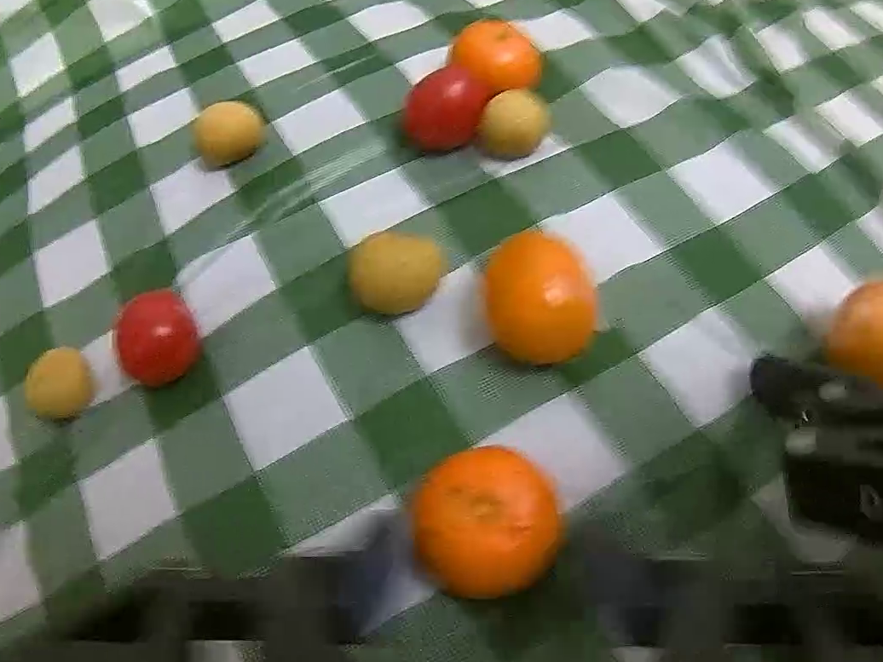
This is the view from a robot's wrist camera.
**Question:** Knock the red tomato seen at x=153, y=331 into the yellow fruit seen at x=395, y=270: which way does the yellow fruit seen at x=395, y=270 go on camera, left or right?
**Answer:** Right

**Question:** If the green checked cloth seen at x=816, y=74 is the target, which direction of camera turn would worsen the aim, right or left?
**Answer:** Left

**Question:** Picture this frame reflected across its horizontal center line. On which side of the red tomato seen at x=153, y=331, right or left, does the yellow fruit seen at x=395, y=270 land?
**Answer:** Right

